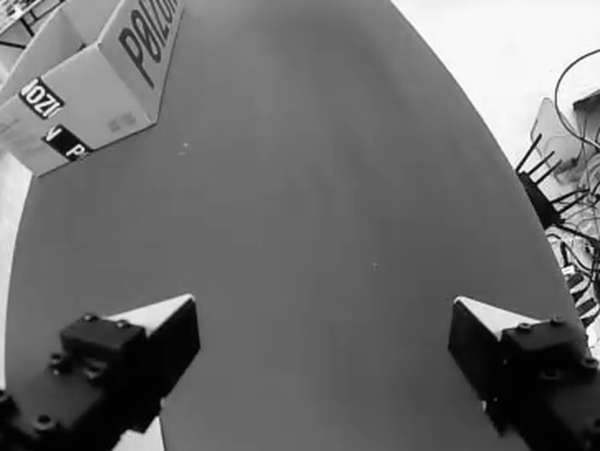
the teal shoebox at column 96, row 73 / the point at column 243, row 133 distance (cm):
21.2
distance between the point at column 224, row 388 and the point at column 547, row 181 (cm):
110.2
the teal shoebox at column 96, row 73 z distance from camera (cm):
35.9
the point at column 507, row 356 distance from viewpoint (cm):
6.8
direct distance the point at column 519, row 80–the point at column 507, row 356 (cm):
165.2
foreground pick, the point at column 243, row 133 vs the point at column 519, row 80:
point at column 243, row 133
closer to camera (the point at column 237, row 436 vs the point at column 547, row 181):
point at column 237, row 436
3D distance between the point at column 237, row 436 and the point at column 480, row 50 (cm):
177.7
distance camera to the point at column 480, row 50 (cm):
138.2
